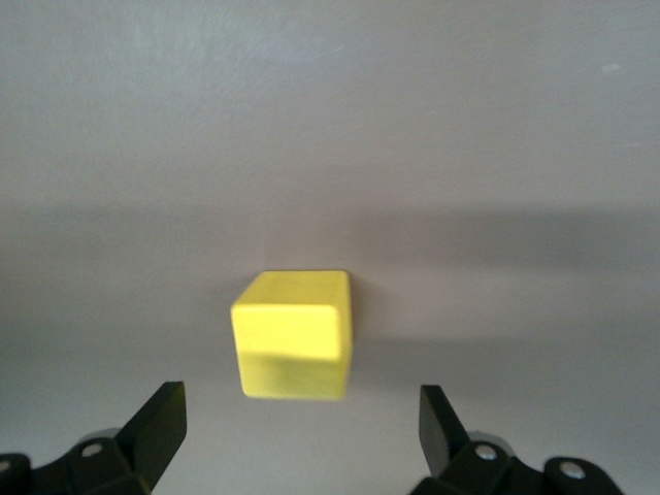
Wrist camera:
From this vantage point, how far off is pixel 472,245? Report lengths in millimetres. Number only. 204
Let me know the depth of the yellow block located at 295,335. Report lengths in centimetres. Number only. 17.1
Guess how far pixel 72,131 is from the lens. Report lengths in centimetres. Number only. 21.6
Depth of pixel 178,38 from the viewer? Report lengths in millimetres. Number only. 196
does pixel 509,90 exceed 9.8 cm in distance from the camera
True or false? true
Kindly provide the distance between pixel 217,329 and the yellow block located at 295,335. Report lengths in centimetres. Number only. 8.7
